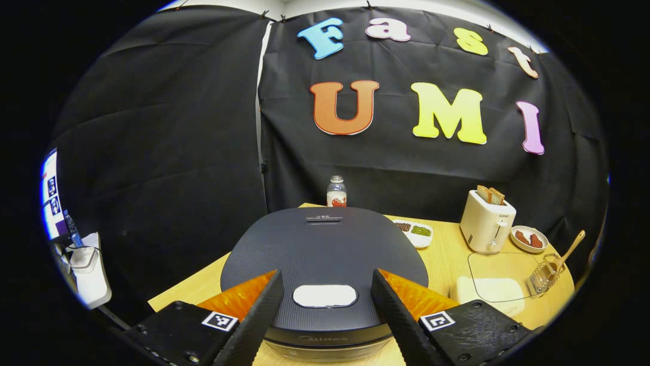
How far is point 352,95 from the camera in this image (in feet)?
2.497

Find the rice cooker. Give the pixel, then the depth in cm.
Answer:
(323, 259), 17.7 cm

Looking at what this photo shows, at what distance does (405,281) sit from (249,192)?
35.64 inches

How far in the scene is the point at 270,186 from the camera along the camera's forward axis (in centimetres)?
98.8

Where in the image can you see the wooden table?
(429,264)

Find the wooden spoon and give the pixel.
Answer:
(572,247)

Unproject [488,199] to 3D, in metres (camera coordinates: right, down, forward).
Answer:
(0.460, 0.045, 0.383)

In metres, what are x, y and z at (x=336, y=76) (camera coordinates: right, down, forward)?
(0.048, -0.573, 0.767)

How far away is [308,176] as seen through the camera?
884 millimetres

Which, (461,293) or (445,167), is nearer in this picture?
(461,293)

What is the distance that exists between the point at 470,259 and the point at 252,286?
1.710ft

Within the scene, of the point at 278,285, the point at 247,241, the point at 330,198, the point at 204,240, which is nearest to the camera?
the point at 278,285

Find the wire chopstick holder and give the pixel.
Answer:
(542,273)

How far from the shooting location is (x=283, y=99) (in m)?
0.864

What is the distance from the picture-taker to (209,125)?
27.44 inches

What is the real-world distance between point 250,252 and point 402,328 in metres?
0.171

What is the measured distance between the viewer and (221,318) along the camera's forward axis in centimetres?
5.9

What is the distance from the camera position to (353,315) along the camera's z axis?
106 mm

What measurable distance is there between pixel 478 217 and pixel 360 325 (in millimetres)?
503

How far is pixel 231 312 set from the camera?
0.071 m

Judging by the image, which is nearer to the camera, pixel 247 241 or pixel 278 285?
pixel 278 285
